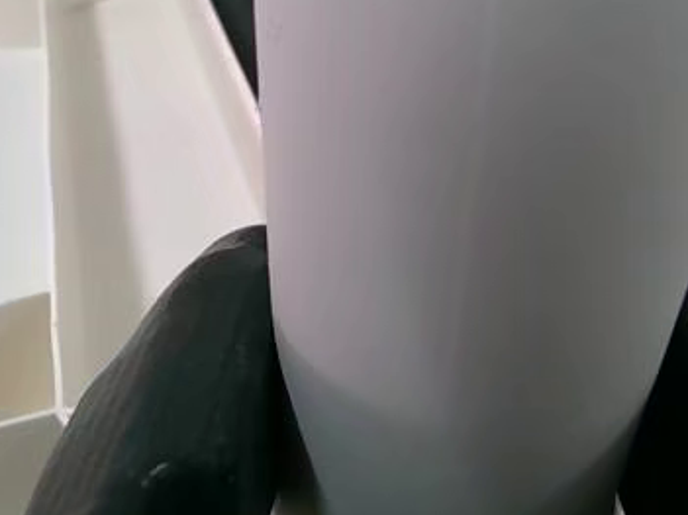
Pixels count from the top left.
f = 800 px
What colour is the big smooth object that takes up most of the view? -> Pale grey or off-white
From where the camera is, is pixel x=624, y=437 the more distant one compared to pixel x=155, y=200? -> No
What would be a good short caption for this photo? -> Close-up of a smooth, pale, rounded object at the gripper
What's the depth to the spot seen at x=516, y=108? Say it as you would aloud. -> Five centimetres
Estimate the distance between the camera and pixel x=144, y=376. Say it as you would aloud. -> Six centimetres
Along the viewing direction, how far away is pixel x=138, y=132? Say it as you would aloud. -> Twenty-two centimetres
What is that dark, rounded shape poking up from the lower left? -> One of the gripper's fingers
